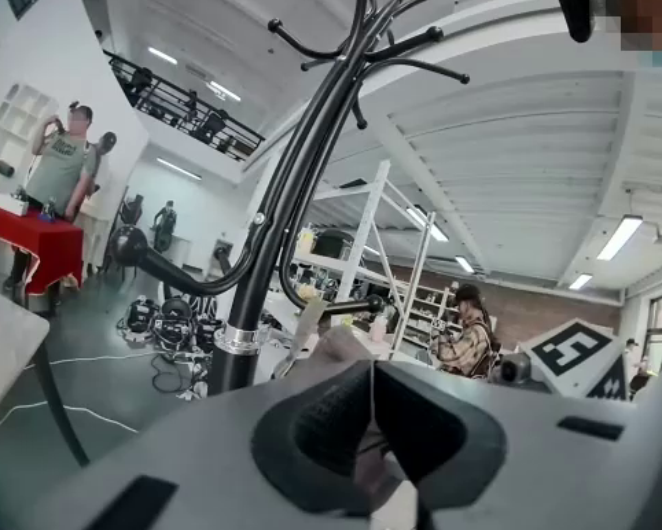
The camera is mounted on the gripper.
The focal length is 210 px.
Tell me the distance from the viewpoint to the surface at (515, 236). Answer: 2.69 m.
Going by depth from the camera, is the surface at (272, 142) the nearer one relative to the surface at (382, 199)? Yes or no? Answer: No.
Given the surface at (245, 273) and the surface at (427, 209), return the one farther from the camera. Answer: The surface at (427, 209).
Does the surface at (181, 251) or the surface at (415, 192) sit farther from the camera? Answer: The surface at (181, 251).
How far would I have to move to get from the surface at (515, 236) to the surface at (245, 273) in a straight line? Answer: 4.11 m.
